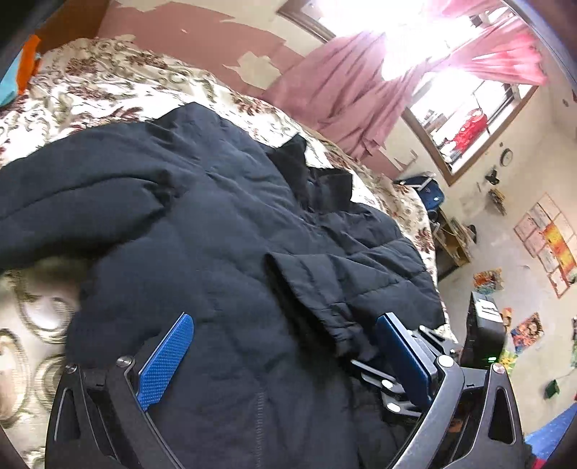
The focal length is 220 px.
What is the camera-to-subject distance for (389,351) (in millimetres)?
90

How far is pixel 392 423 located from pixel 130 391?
21.0 centimetres

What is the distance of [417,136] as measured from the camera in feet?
3.650

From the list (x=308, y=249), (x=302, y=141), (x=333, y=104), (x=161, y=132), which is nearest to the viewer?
(x=161, y=132)

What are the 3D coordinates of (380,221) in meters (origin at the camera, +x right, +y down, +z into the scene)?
(0.209, -0.065, 0.454)

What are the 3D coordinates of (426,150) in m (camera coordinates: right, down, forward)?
(0.984, -0.697, 1.196)

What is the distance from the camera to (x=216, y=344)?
0.379 feet

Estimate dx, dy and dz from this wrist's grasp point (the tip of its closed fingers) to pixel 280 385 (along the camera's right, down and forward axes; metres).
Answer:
(-0.002, 0.058, 0.004)

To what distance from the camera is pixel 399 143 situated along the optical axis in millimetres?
1149

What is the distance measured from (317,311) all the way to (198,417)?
125 mm

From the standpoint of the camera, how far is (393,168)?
129.2 centimetres

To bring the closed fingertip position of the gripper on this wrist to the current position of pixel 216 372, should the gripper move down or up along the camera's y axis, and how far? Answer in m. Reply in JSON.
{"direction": "down", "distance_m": 0.032}

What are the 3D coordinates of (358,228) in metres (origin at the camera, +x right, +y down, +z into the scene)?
(0.148, -0.045, 0.427)

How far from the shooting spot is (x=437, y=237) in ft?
4.291

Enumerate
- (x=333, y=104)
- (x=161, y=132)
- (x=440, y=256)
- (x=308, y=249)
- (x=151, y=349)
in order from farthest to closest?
(x=440, y=256)
(x=333, y=104)
(x=308, y=249)
(x=161, y=132)
(x=151, y=349)

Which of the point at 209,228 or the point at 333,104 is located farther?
the point at 333,104

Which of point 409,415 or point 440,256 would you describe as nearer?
point 409,415

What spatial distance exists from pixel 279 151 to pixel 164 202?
10.86 inches

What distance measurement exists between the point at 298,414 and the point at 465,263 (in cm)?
249.8

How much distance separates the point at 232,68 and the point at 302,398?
1.168 metres

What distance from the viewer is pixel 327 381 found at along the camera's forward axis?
170 millimetres

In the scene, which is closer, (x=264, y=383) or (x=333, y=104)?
(x=264, y=383)

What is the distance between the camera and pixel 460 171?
4.361 ft

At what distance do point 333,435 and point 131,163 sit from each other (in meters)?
0.260

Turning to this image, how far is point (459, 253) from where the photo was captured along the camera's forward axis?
1.600 metres

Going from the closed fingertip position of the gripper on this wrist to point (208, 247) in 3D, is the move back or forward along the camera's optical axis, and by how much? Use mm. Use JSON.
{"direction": "forward", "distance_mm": 20}

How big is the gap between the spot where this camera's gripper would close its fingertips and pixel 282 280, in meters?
0.073
